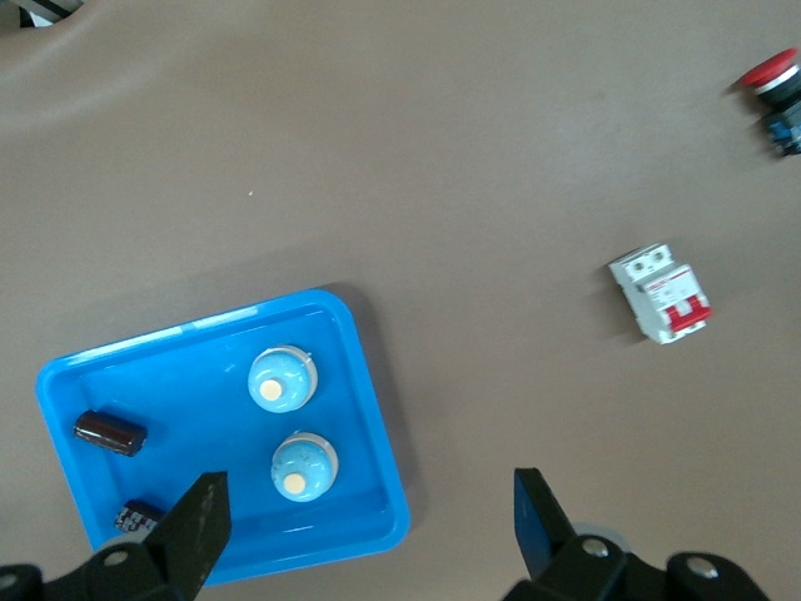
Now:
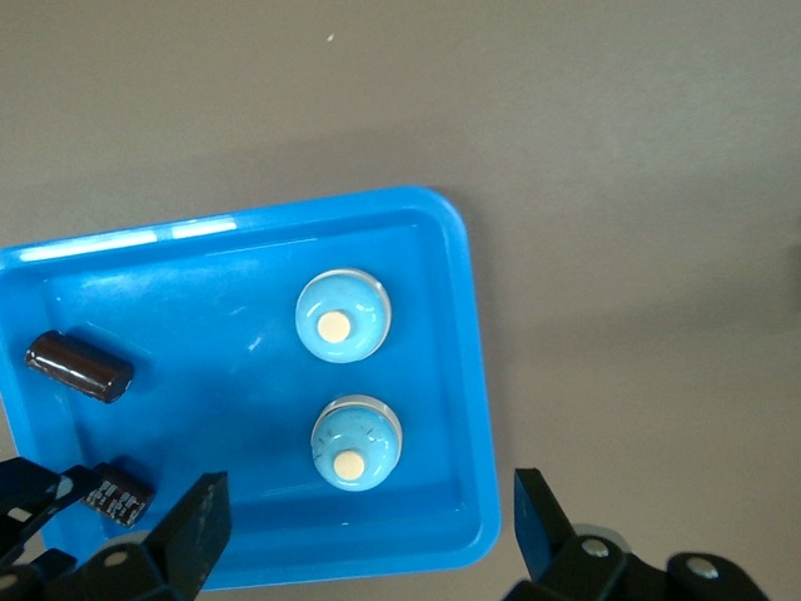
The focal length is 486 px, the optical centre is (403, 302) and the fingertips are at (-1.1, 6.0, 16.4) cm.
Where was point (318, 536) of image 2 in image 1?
[284, 538]
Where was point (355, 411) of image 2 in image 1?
[297, 445]
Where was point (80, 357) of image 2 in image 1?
[109, 426]
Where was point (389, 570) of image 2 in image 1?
[336, 557]
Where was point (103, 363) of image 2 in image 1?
[125, 429]
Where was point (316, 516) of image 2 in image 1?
[279, 523]
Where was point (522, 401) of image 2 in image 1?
[419, 426]
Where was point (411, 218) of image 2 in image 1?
[316, 309]
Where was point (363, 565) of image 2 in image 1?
[314, 555]
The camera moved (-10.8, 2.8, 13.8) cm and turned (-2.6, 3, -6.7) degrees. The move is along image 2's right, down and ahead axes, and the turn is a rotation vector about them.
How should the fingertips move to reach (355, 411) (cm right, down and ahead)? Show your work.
Same point in image 1: (297, 445)
Lens distortion: small
Corrected for the turn = (297, 445) rotated by (2.6, -3, 6.7) degrees = (257, 408)
Shift in x = 257 - 355 = -98 px
Pixels from centre = 257 - 403 = -146 px
Depth = (focal length * move right - pixels from centre * move ahead) / shift = (486 * (-10.8) - (-146) * 13.8) / (-98) = (-5248.8 - (-2014.8)) / (-98) = -3234 / (-98) = 33.0 cm
Right of the camera = (x - centre x) * depth / focal length = (355 - 403) * 33.0 / 486 = -3.3 cm
Down from the camera = (y - centre y) * depth / focal length = (411 - 302) * 33.0 / 486 = 7.4 cm
From the fingertips = (right, down, depth) - fingertips = (-3.3, 7.4, 33.0) - (-1.1, 6.0, 16.4) = (-2.2, 1.4, 16.6) cm
Would the fingertips close on that exact spot? no
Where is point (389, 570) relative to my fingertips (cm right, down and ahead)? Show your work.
Same point in image 1: (336, 557)
Lens distortion: small
Corrected for the turn = (336, 557) rotated by (2.6, -3, 6.7) degrees = (284, 521)
Shift in x = 284 - 389 = -105 px
Pixels from centre = 284 - 403 = -119 px
Depth = (focal length * move right - pixels from centre * move ahead) / shift = (486 * (-10.8) - (-119) * 13.8) / (-105) = (-5248.8 - (-1642.2)) / (-105) = -3606.6 / (-105) = 34.3 cm
Right of the camera = (x - centre x) * depth / focal length = (389 - 403) * 34.3 / 486 = -1.0 cm
Down from the camera = (y - centre y) * depth / focal length = (570 - 302) * 34.3 / 486 = 18.9 cm
From the fingertips = (right, down, depth) - fingertips = (-1.0, 18.9, 34.3) - (-1.1, 6.0, 16.4) = (0.1, 12.9, 17.9) cm
Would the fingertips close on that exact spot? no
